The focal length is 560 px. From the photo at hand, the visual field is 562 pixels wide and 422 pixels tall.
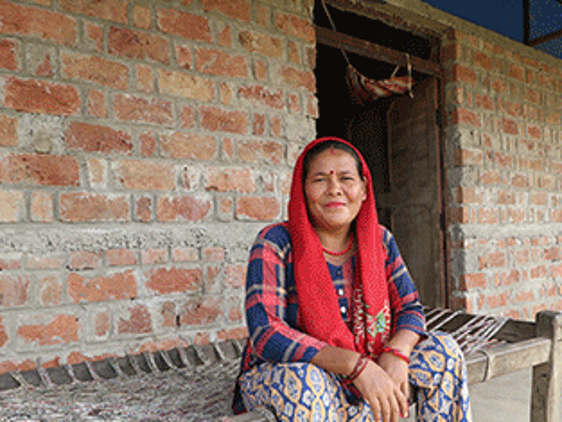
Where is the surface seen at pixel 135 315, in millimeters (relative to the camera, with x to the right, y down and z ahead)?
(-622, 459, 2530)

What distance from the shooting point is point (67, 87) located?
2.44 metres

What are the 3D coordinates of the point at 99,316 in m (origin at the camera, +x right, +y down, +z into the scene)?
(-0.75, 0.45, 2.46)

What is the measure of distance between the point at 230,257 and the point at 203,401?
1.01 meters

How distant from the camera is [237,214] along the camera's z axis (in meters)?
2.80

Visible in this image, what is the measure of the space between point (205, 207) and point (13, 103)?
0.87 meters

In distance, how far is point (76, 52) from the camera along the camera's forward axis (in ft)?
8.08

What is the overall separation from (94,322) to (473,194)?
2.59m

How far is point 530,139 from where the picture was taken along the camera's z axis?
14.1ft

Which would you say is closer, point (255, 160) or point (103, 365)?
point (103, 365)

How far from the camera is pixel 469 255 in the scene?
3.74 m

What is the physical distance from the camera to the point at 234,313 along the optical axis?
2764mm

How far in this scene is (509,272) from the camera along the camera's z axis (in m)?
4.02

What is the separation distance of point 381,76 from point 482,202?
1355 millimetres

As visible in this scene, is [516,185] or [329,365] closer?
[329,365]

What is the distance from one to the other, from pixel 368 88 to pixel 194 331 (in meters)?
2.18

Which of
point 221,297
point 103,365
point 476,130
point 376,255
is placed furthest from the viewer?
point 476,130

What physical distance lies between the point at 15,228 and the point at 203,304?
839mm

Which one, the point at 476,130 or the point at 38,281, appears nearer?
the point at 38,281

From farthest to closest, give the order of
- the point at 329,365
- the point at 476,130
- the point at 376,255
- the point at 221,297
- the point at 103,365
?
the point at 476,130, the point at 221,297, the point at 103,365, the point at 376,255, the point at 329,365

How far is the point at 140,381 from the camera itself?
2178 mm

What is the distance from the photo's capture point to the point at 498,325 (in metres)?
2.20

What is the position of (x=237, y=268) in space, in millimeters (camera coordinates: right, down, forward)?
(-202, 285, 2787)
